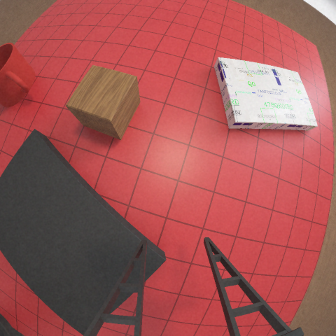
Could you estimate how far the mug at <1, 82> is from the camera?
[A] 81 millimetres
[B] 18 millimetres
[C] 38 millimetres
[D] 170 millimetres
Answer:
[D]
Which has the lower depth value, point <247, 268> or the box at <62, 234>?
[A] point <247, 268>
[B] the box at <62, 234>
Answer:
[B]
Determine whether the block at <106, 101> is located at a distance greater than 100 millimetres from the camera.
[A] No
[B] Yes
Answer:
[B]
Point <17, 231> — depth?
[A] 166 millimetres
[B] 251 millimetres
Answer:
[A]
